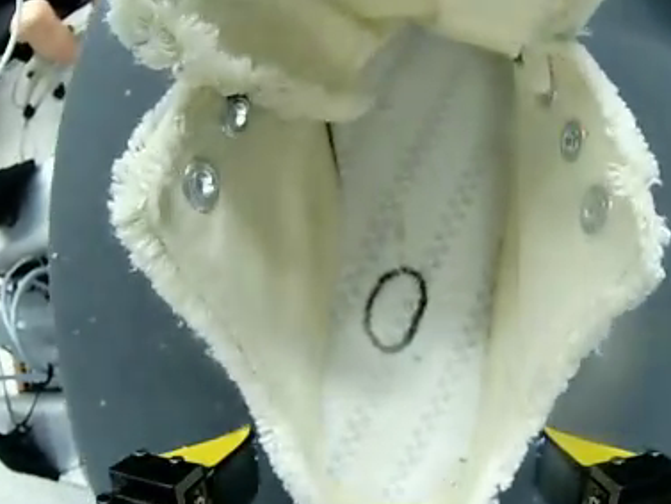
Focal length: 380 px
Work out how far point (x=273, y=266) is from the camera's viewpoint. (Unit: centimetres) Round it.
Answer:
10 cm
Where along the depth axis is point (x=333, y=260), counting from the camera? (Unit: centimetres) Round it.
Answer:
14 cm
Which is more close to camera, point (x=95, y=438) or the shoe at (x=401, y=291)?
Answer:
the shoe at (x=401, y=291)
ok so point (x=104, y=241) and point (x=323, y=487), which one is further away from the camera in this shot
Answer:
point (x=104, y=241)
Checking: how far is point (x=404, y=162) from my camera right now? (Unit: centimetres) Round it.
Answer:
15 cm
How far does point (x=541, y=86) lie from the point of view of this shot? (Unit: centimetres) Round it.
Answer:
8 cm
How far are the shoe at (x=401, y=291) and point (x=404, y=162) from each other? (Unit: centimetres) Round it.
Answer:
5 cm
